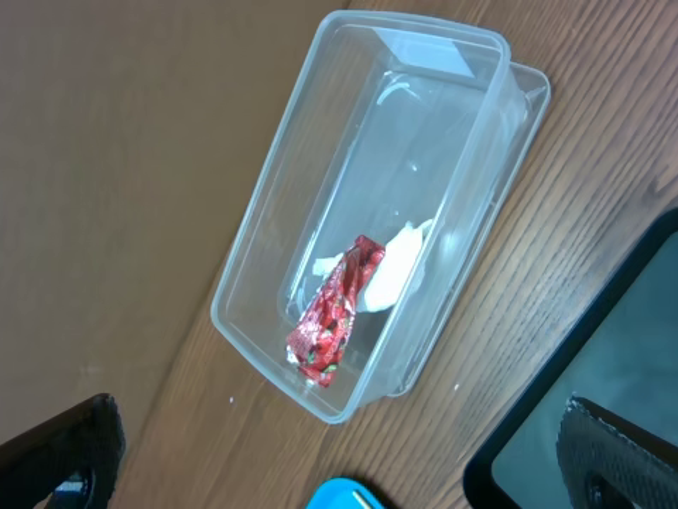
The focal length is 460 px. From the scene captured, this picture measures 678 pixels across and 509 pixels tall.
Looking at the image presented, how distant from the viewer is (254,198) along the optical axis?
436 mm

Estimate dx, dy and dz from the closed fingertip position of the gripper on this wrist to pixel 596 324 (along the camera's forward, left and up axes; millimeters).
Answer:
(251, -196, -19)

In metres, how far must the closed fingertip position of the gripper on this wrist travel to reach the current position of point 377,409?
0.376

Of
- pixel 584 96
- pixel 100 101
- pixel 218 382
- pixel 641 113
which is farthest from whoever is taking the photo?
pixel 218 382

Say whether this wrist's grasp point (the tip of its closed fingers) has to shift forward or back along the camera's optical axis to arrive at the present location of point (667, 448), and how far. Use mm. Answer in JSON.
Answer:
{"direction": "back", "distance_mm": 26}

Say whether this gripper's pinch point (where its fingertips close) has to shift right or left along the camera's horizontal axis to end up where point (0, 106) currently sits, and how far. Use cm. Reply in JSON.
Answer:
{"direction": "left", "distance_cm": 26.6}

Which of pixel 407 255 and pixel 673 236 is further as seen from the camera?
pixel 407 255

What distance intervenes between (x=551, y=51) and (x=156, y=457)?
0.689 meters

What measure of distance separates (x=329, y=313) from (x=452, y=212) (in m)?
0.143

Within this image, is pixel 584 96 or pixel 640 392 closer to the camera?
pixel 640 392

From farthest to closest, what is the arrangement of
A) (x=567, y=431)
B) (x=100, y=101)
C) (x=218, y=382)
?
1. (x=218, y=382)
2. (x=100, y=101)
3. (x=567, y=431)

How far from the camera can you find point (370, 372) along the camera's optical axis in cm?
34.7

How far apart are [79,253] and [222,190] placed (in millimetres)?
170

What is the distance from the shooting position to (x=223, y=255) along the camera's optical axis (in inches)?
23.88

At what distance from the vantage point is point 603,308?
1.125ft

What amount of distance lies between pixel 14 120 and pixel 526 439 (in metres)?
0.487

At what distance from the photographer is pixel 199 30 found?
17.08 inches

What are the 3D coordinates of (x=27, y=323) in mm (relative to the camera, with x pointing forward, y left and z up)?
(461, 316, -70)

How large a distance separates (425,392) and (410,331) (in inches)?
2.86

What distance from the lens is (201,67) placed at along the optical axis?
0.453 meters

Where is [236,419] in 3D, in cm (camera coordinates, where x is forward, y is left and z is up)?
(56.3, 12.6, -20.3)

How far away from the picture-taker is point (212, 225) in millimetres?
567

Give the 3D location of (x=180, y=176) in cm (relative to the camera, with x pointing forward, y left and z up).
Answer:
(49.9, 17.4, 8.6)

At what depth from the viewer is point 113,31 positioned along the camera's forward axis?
383 mm

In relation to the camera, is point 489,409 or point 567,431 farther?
point 489,409

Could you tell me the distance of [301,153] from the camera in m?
0.455

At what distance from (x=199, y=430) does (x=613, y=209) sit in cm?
53.6
